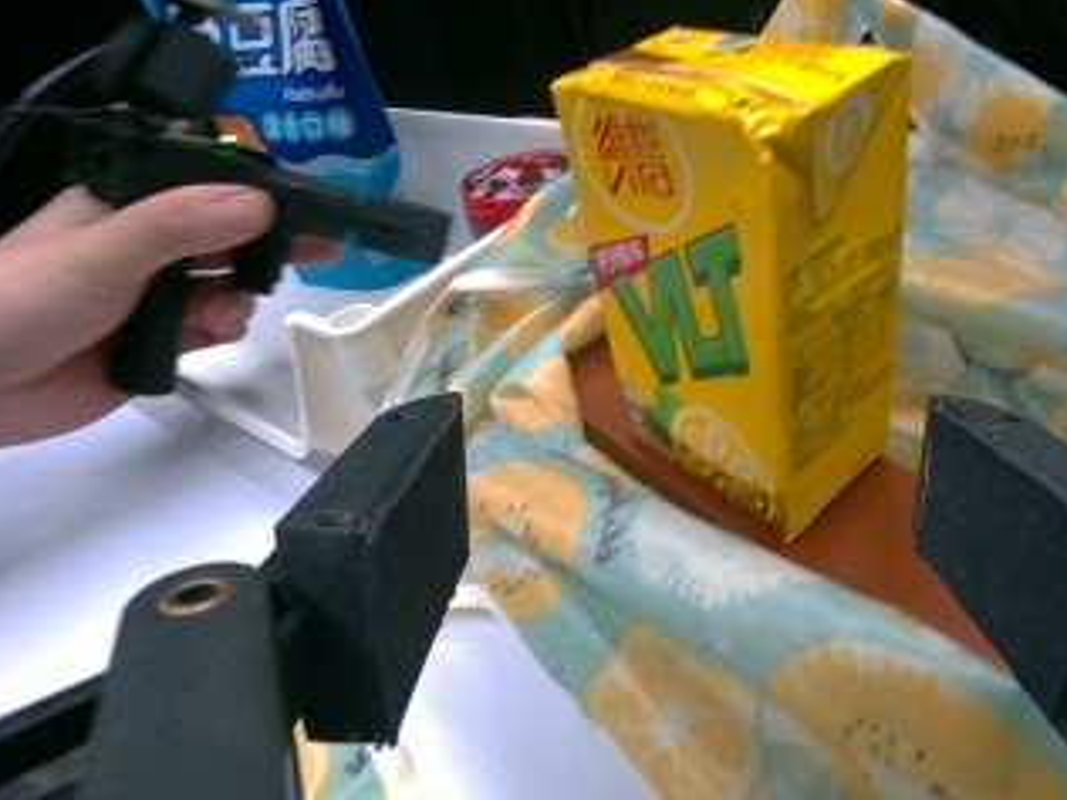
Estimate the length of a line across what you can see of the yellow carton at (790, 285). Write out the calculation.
Actual size ≈ 7.0 cm
Edge pixels: (599, 278), (896, 289)
Apparent size = √((896 - 599)² + (289 - 278)²) = 297 px
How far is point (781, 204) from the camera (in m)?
0.129
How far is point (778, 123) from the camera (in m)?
0.122
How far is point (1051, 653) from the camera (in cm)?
7.4
